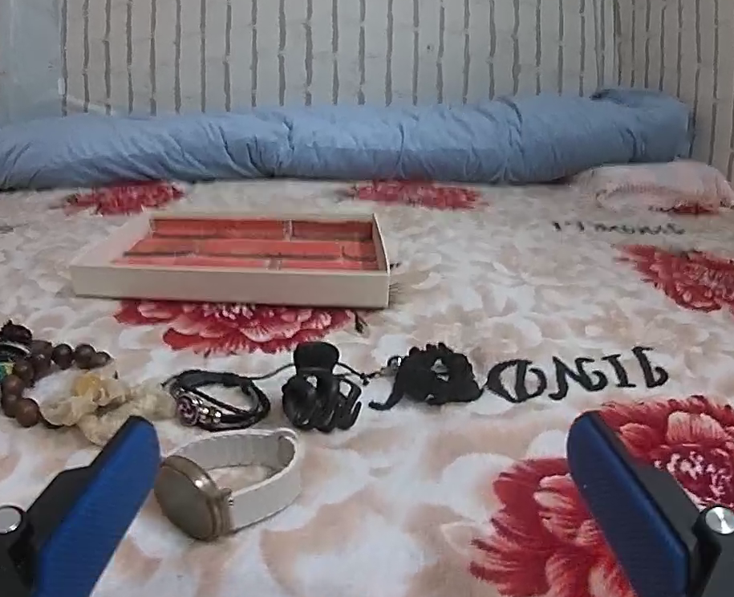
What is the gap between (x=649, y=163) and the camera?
1.000 m

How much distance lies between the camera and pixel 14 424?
0.262m

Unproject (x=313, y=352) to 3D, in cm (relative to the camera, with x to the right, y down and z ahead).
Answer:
(-3.4, 3.4, 31.1)

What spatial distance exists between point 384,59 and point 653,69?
0.829m

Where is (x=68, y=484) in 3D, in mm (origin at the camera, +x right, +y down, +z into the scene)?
(-57, 36, 77)

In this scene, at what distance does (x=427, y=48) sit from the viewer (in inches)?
53.16

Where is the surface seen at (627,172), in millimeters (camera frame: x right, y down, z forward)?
(586, -275, 972)

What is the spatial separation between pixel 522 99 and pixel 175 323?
1.031 metres

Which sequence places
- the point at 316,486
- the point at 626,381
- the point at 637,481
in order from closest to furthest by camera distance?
the point at 637,481 → the point at 316,486 → the point at 626,381

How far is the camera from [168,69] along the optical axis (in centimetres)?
130.4

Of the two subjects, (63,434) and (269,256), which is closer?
(63,434)

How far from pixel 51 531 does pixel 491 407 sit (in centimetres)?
29.1

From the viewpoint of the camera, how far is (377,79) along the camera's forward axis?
54.27 inches

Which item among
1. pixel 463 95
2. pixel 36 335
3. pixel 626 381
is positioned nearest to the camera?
pixel 626 381

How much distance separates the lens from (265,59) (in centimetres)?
132.6

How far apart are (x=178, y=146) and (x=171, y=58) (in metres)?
0.522

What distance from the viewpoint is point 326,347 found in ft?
1.034

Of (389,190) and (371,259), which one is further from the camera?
(389,190)

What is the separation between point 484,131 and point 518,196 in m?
0.196

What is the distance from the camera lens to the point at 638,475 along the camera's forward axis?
3.26 inches

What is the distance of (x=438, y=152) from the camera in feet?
3.394

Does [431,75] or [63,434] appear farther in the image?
[431,75]

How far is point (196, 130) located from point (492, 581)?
1.066 metres
